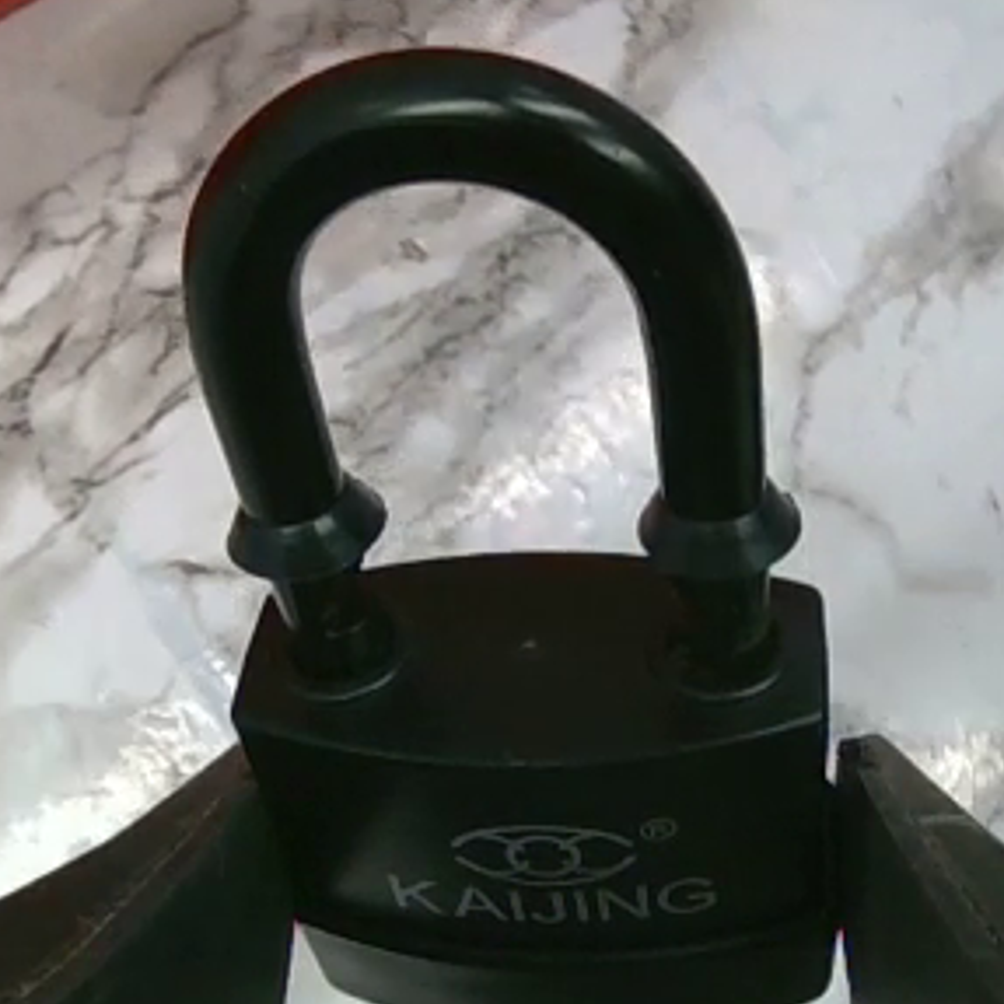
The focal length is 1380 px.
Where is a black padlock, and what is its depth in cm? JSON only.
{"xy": [540, 767], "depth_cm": 11.8}
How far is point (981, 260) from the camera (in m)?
0.35
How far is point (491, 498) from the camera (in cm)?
32.4
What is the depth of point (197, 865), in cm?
10.6
